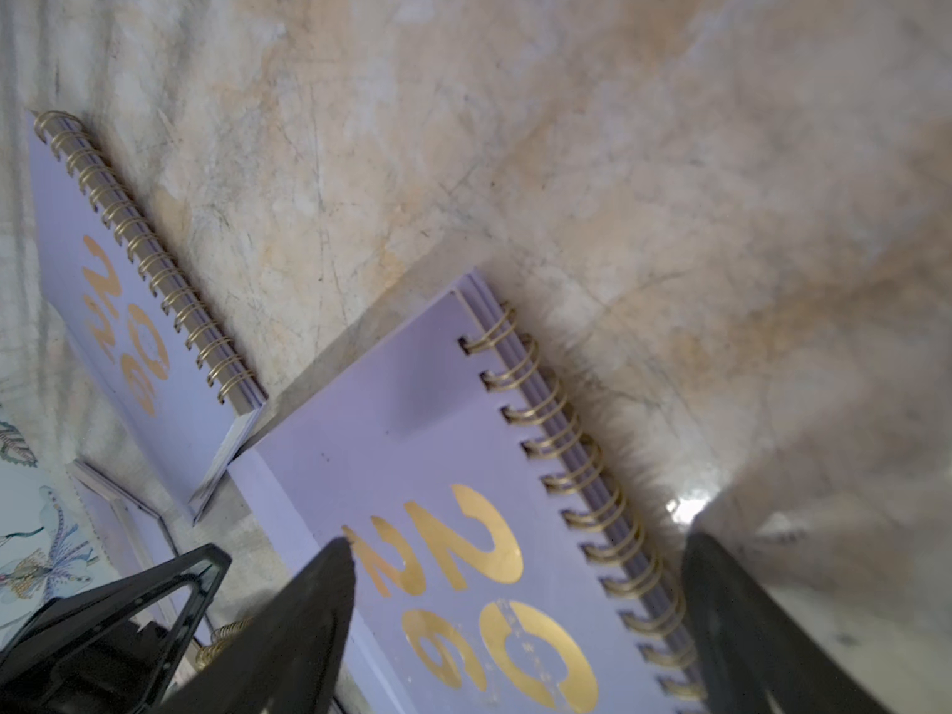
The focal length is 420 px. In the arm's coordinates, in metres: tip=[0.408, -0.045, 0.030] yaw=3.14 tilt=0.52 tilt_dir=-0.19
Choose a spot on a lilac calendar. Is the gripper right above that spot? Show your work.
Lilac calendar: at (453, 477)
Going straight down, the gripper lands at: (537, 545)
Error right in the picture ~ -0.025 m
Error up in the picture ~ 0.009 m
Picture right, in the arm's axes = (cos(yaw), sin(yaw)) = (cos(3.14), sin(3.14)) = (-1.000, 0.002)
Picture up, in the arm's axes = (-sin(yaw), cos(yaw)) = (-0.002, -1.000)
Move = error right * picture right + error up * picture up = -0.025 * (-1.000, 0.002) + 0.009 * (-0.002, -1.000) = (0.025, -0.009) m
New position = tip + move = (0.408, -0.045) + (0.025, -0.009) = (0.433, -0.054) m
Length of the move = sqrt(0.025**2 + (-0.009)**2) = 0.027 m
Lined up (within 0.02 m)? 0.027 >= 0.02, so no
